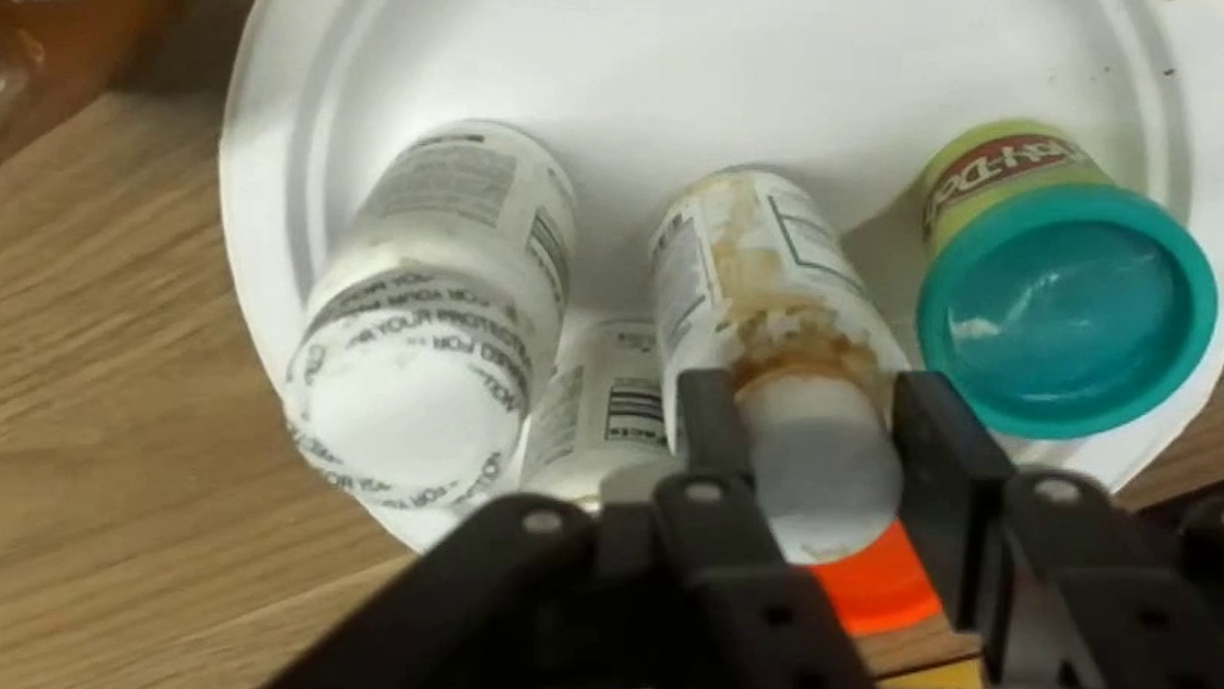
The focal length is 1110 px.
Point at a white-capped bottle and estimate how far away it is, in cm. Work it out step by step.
Pixel: (425, 356)
Endpoints: (329, 263), (553, 367)
Apparent span = √((553 − 329)² + (367 − 263)²) = 247 px
Real span ≈ 4.3 cm
Distance from the camera = focal length × real span / apparent span = 1110 × 4.3 / 247 = 19.3 cm
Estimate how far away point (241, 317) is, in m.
0.273
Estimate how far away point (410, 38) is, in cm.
23.0
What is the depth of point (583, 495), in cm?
20.9
